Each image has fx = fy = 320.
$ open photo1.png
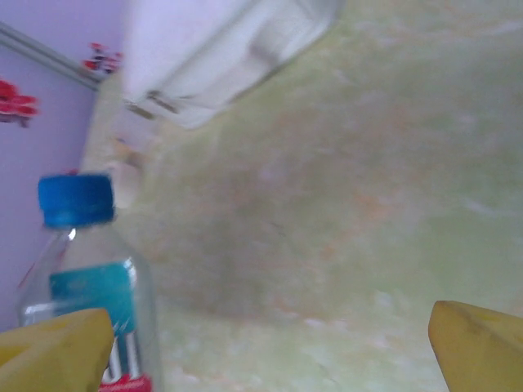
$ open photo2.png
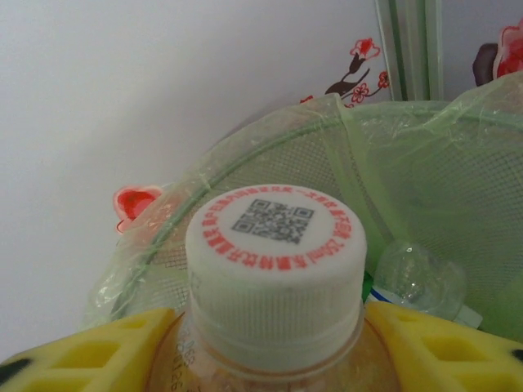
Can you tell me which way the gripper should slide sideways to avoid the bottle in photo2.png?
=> left
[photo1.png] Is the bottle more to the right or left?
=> left
